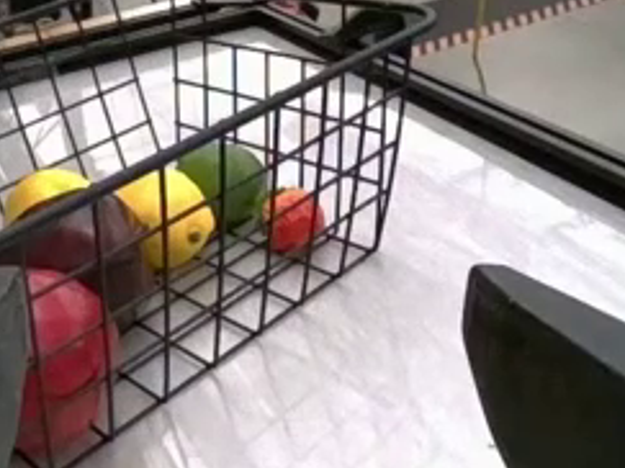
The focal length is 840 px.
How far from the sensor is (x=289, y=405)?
35.3cm

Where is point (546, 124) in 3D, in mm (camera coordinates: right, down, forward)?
(140, -68, 543)

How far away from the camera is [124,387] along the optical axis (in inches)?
14.40

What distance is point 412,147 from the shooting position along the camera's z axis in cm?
56.1

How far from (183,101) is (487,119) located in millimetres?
239

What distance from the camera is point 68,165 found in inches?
22.81

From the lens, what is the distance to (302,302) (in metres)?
0.412

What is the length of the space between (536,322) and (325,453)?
24.5cm

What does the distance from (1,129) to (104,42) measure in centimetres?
18.2

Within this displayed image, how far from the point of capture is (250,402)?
13.95 inches

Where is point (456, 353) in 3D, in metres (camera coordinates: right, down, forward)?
(0.058, 0.050, 0.377)

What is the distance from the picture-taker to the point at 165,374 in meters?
0.361

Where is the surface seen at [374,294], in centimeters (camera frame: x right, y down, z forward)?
(2.7, 2.8, 41.7)

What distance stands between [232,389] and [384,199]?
141 mm

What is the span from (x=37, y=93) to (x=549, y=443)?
0.711 m

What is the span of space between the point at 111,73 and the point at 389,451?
1.744 feet

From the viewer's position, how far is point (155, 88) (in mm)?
711

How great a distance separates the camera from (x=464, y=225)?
1.543 ft
